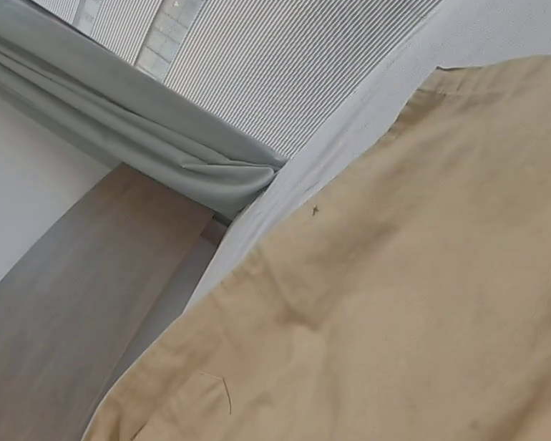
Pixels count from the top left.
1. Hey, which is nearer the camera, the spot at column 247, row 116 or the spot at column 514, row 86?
the spot at column 514, row 86
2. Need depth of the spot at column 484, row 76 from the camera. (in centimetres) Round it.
20 cm
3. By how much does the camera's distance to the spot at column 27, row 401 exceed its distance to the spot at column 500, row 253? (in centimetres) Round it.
64 cm
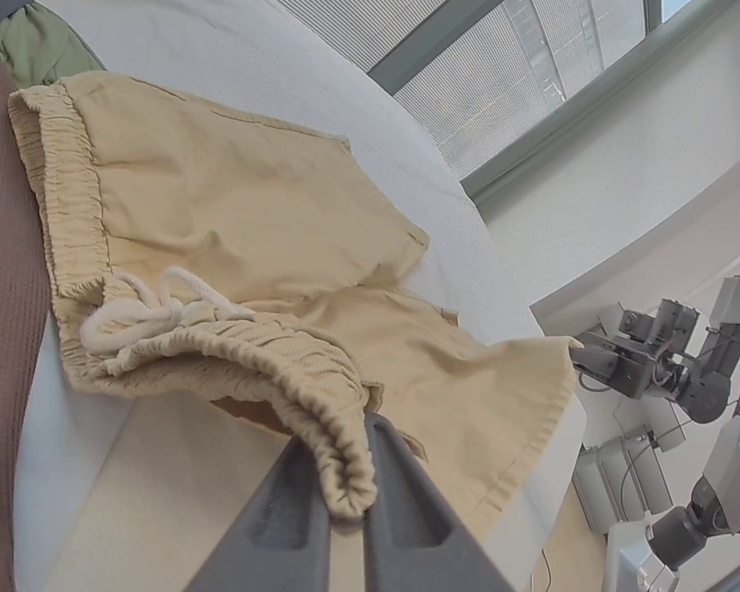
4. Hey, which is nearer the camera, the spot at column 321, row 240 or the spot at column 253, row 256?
the spot at column 253, row 256
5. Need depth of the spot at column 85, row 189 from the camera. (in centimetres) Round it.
13 cm
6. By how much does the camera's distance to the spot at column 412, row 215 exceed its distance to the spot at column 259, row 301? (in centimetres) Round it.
41 cm
